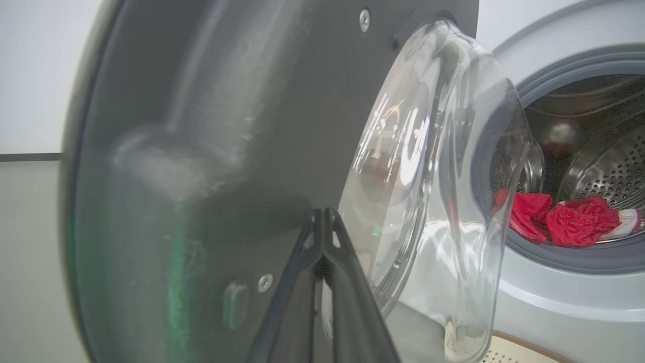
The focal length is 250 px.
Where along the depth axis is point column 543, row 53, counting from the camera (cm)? 30.7 cm.
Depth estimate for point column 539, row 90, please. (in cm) 31.9 cm.
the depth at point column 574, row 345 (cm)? 38.3 cm.
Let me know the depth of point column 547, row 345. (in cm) 41.1 cm.
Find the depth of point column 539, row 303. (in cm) 40.3 cm.
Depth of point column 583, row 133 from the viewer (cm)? 50.5 cm.
